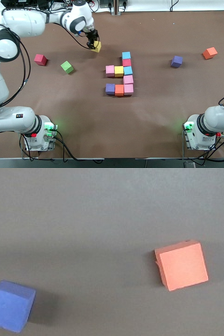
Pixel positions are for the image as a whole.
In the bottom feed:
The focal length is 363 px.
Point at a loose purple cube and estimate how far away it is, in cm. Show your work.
Pixel: (9, 306)
Edge pixels: (2, 328), (16, 283)
Apparent size = √((16 − 2)² + (328 − 283)²) = 47 px
Real size ≈ 7.6 cm
Distance from the camera = focal length × real size ÷ apparent size = 363 × 7.6 ÷ 47 = 58.7 cm
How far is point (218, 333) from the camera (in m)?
0.610
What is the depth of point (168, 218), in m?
0.581
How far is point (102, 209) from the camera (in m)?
0.583
